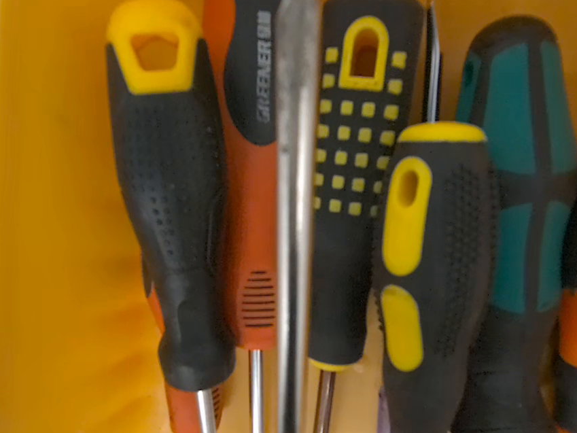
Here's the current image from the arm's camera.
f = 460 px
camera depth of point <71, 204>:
11.3cm
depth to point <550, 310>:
10.6cm
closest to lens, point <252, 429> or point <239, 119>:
Point <239, 119>
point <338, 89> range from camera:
11.2cm
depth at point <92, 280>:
12.2cm
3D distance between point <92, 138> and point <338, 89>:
6.2cm
